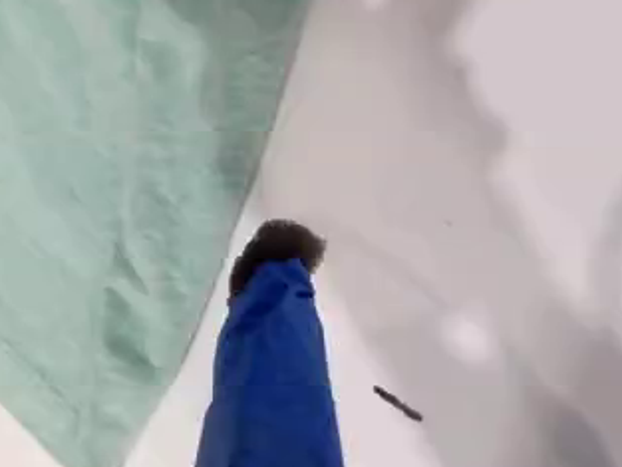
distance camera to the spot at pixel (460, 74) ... 0.231 metres
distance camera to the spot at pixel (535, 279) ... 0.238 metres
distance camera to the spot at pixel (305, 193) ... 0.262 metres
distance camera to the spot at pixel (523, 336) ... 0.244 metres
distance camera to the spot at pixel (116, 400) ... 0.319 metres
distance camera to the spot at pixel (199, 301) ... 0.289 metres
